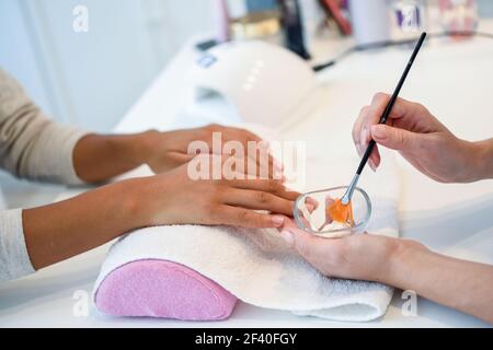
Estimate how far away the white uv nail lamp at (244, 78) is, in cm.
87.3
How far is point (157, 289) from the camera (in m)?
0.491
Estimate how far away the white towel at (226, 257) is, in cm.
49.9
